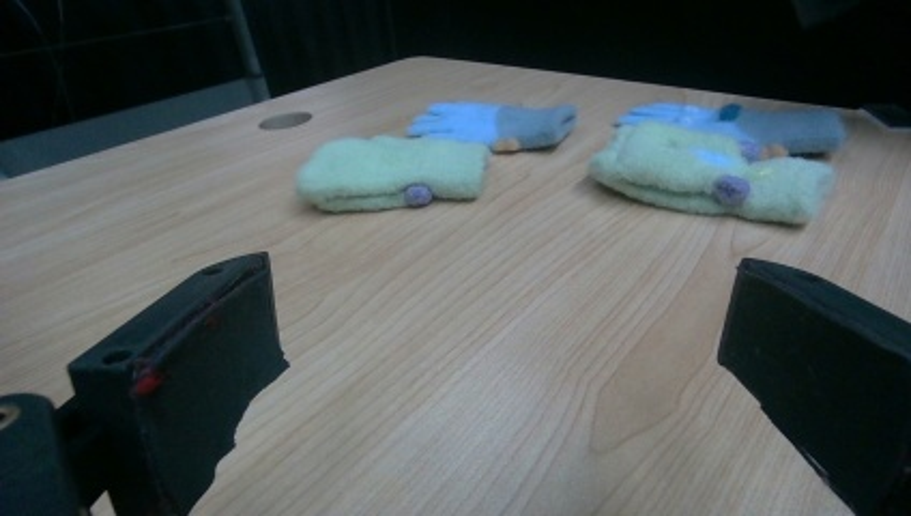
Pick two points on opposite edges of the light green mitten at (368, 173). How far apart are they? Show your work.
Actual size ≈ 10.9 cm
Opposite edges: (297, 177), (483, 168)
Size in the image = √((483 - 297)² + (177 - 168)²) = 186 px
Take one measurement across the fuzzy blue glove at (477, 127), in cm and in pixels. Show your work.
Actual size ≈ 12.7 cm
Opposite edges: (411, 125), (570, 130)
Size in the image = √((570 - 411)² + (130 - 125)²) = 159 px
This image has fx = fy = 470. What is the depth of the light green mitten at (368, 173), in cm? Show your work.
Distance = focal length × actual size / size in the image = 470 × 10.9 / 186 = 27.5 cm
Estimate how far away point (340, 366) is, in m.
0.18
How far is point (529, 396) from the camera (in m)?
0.16
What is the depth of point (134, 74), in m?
1.36
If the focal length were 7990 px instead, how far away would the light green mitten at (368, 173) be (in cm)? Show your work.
Distance = focal length × actual size / size in the image = 7990 × 10.9 / 186 = 468.2 cm
